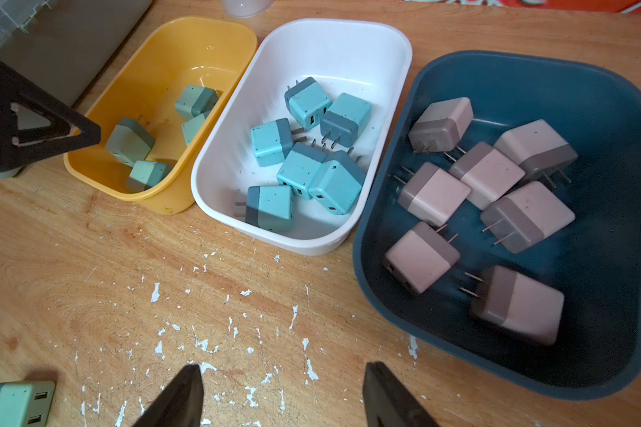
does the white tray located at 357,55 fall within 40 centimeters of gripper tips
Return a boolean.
true

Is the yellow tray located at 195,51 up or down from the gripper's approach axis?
up

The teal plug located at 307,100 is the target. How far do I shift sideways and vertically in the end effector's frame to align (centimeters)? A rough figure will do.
3 centimeters right, 8 centimeters up

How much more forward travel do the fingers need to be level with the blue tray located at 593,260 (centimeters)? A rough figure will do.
9 centimeters

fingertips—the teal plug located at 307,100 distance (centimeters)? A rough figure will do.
28 centimeters

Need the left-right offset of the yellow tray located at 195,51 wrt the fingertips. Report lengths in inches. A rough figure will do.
5 inches left

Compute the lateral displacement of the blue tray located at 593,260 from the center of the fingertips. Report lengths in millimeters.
217 millimeters right

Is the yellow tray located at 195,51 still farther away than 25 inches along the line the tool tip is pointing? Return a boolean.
false

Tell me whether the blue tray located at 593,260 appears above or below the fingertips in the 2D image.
above

